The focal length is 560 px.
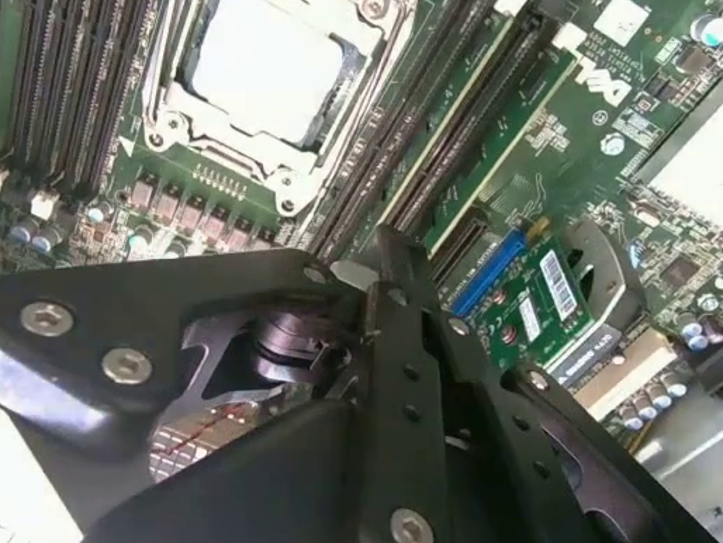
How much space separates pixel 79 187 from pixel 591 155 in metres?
0.199

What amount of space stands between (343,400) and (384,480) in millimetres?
24

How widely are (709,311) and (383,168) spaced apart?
155mm

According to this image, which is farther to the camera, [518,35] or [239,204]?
[239,204]

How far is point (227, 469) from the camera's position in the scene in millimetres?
70

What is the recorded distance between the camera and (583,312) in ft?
0.539

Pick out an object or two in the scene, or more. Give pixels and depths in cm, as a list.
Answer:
- socket (266, 59): 18.8 cm

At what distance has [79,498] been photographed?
2.62 inches

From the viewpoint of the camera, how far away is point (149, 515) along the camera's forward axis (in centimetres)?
6.0

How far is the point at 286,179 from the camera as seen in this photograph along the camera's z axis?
215 mm

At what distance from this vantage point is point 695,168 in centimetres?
19.4

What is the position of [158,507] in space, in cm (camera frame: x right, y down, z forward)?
(-2.3, 2.6, 6.1)

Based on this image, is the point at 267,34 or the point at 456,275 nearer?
the point at 267,34

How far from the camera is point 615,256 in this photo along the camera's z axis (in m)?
0.169

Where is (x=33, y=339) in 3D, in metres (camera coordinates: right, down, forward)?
(-0.042, 0.009, 0.070)

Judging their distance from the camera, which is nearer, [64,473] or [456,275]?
[64,473]

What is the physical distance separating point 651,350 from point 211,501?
224 millimetres

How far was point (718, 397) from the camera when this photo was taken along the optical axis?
0.810ft
